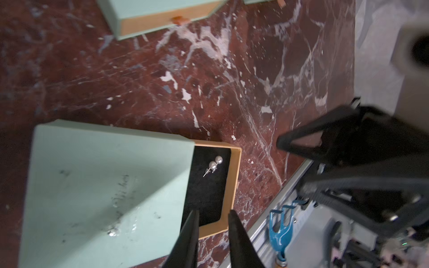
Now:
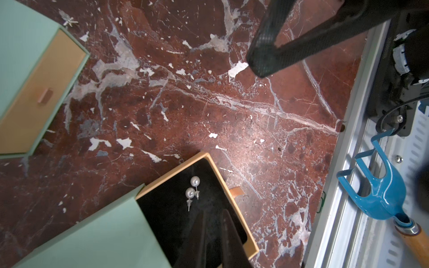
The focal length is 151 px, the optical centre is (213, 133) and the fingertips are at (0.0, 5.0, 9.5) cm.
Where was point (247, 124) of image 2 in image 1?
[251, 146]
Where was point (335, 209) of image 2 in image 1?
[258, 232]
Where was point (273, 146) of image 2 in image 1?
[254, 170]
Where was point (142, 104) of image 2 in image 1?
[212, 80]
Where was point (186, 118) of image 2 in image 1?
[228, 113]
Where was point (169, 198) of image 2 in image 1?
[199, 159]
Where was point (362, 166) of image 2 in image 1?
[282, 213]
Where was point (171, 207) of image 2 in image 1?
[196, 166]
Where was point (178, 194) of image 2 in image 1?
[204, 160]
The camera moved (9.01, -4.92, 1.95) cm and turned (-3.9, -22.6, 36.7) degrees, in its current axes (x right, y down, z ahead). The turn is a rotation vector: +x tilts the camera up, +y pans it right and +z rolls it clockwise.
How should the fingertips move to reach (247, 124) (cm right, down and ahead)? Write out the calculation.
Match in image 1: (251, 146)
Lens distortion: small
With the camera's turn undone = (251, 146) rotated by (3.9, 22.6, -36.7) degrees = (318, 86)
Parallax in x = 318 - 247 = 71 px
Pixels from centre = 318 - 213 = 105 px
Depth = (focal length * move right - pixels from centre * move ahead) / parallax = (151 * 9.01 - 105 * 1.95) / 71 = (1360.51 - 204.75) / 71 = 1155.76 / 71 = 16.3 cm
Right of the camera = (x - centre x) * depth / focal length = (247 - 213) * 16.3 / 151 = 3.7 cm
Down from the camera = (y - centre y) * depth / focal length = (124 - 133) * 16.3 / 151 = -1.0 cm
Offset = (right, down, depth) - fingertips = (3.7, -1.0, 16.3) - (0.0, 5.0, 9.5) = (3.7, -6.0, 6.8) cm
Between the fingers? no
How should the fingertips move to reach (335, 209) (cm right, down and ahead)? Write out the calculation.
Match in image 1: (258, 232)
Lens distortion: small, but non-square pixels can throw off triangulation
Depth by eye ~ 18.1 cm
Right of the camera ~ 14.8 cm
Down from the camera ~ 8.6 cm
Offset = (right, down, depth) - fingertips = (14.8, 8.6, 18.1) - (0.0, 5.0, 9.5) = (14.8, 3.6, 8.6) cm
Between the fingers? no
